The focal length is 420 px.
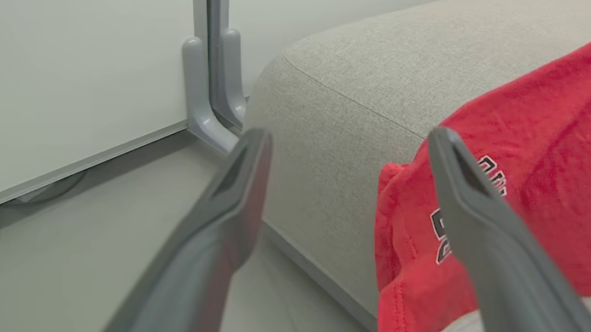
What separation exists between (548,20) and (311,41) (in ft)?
1.27

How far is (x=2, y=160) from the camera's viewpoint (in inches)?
24.92

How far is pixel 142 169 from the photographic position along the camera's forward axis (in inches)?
32.44

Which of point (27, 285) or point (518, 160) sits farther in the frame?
point (27, 285)

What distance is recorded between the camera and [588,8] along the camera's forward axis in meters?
0.66

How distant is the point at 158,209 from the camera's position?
751 millimetres

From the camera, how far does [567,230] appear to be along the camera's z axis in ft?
0.62

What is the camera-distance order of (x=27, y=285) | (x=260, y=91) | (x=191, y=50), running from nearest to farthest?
1. (x=260, y=91)
2. (x=27, y=285)
3. (x=191, y=50)

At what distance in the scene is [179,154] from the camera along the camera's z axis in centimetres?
86.5

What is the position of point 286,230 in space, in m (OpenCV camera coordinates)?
(-0.008, 0.081, 0.549)

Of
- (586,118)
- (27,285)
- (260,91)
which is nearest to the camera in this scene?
(586,118)

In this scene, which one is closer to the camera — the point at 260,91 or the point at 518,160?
the point at 518,160

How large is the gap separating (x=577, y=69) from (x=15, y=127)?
678 mm

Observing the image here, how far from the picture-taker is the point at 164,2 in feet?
2.18

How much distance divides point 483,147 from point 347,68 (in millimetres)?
268

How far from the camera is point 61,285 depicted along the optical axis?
2.091ft

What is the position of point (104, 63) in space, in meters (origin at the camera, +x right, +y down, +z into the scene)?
(-0.282, -0.155, 0.656)

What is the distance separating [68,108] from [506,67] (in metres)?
0.61

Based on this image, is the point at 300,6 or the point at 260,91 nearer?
the point at 260,91

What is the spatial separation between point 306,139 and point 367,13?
2.313 feet

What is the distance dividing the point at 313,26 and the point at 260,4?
0.548 ft

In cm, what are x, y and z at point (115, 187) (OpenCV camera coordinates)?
(-30.6, 3.4, 78.6)

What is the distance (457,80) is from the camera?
41.2 cm
